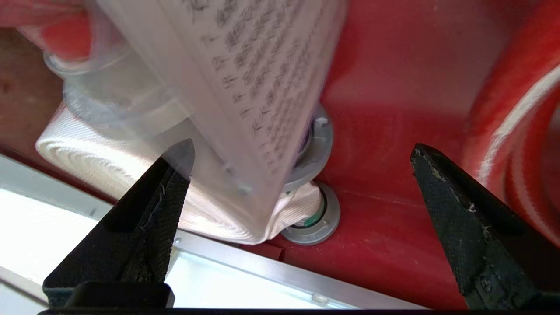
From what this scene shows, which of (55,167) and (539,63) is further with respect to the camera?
(55,167)

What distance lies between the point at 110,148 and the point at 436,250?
0.427 metres

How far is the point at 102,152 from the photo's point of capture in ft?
0.710

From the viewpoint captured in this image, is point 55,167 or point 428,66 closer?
point 428,66

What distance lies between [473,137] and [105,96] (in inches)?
6.87

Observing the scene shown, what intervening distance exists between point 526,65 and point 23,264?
0.806 meters

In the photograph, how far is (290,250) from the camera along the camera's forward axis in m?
0.452

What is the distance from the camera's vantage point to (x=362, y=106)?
281mm

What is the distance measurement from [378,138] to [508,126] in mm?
224

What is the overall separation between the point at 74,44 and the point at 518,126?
182mm

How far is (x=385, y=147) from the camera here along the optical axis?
33.2 centimetres

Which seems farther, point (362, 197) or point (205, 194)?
point (362, 197)

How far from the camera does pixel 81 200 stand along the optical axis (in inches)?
12.24

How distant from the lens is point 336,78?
25.8 centimetres

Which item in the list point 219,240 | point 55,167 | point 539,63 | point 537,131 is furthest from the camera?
point 219,240

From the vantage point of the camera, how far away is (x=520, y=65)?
86mm

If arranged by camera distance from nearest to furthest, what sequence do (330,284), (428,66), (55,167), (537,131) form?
(537,131)
(428,66)
(55,167)
(330,284)

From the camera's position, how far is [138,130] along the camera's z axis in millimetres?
155

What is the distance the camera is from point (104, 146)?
21.0 centimetres

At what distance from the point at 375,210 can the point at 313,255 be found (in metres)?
0.123

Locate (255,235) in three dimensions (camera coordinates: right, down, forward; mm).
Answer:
(-33, 102, 370)

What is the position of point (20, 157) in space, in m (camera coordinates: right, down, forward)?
(-0.239, 0.001, 0.259)

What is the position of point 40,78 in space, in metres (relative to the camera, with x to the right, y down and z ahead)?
(-0.226, -0.073, 0.266)
